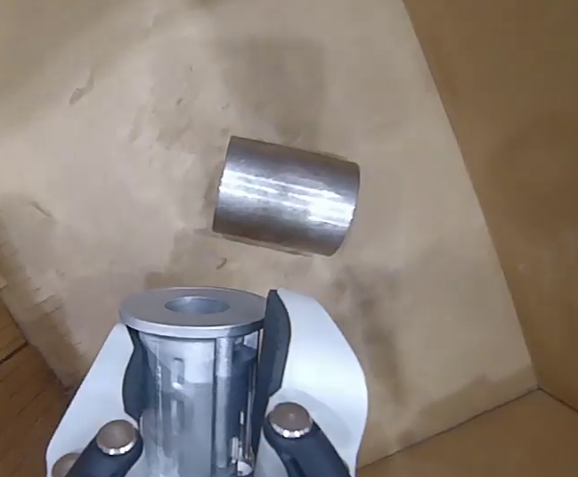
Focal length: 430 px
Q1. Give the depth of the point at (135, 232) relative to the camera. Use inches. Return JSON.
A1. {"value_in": 7.7}

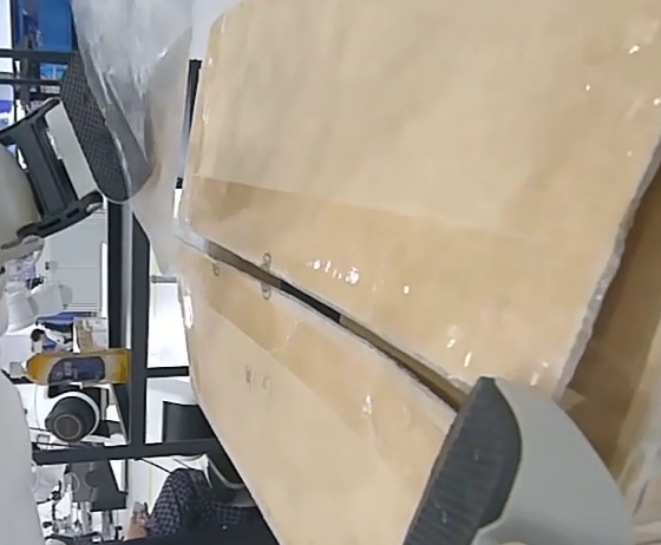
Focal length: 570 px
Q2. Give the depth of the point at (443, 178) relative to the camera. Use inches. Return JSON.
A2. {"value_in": 5.5}

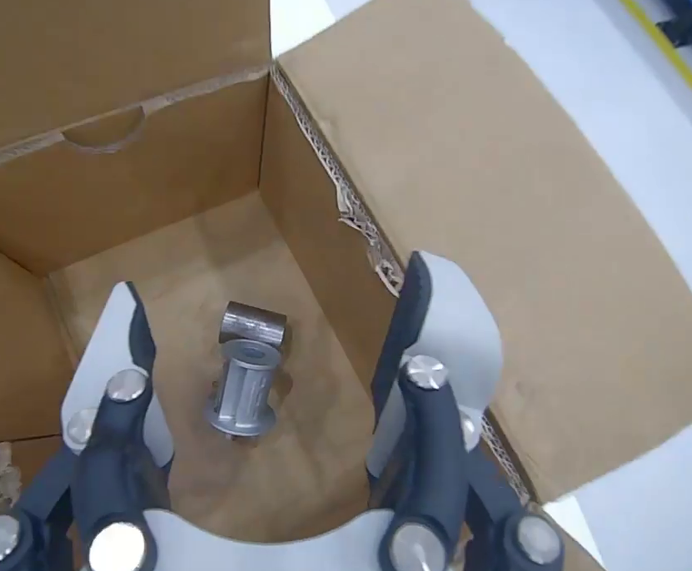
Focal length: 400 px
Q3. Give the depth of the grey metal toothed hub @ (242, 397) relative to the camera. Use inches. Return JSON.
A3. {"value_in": 10.7}

